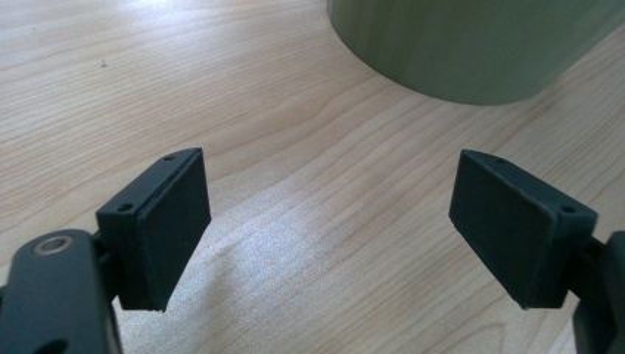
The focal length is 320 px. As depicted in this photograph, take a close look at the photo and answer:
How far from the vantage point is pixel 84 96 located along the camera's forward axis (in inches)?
6.19

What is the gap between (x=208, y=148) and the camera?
15.0cm

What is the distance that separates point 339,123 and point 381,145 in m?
0.024

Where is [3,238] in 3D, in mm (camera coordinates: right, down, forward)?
(-117, 23, 120)

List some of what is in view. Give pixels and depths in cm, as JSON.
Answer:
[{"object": "bucket", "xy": [470, 44], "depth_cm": 14.8}]

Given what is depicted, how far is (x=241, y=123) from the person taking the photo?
159 mm

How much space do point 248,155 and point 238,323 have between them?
2.85 inches

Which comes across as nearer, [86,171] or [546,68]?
[86,171]

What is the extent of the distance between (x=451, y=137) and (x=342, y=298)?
103 millimetres

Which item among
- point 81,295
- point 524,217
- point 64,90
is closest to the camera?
point 81,295

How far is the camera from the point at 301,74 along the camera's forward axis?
181mm

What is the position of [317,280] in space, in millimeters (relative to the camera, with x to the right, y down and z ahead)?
(2, 40, 125)

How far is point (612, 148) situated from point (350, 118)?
150 mm

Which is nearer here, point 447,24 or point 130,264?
point 130,264

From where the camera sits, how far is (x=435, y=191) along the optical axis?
15.1 cm

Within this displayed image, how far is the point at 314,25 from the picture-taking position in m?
0.205

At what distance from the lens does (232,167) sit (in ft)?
0.479

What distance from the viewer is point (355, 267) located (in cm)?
12.9
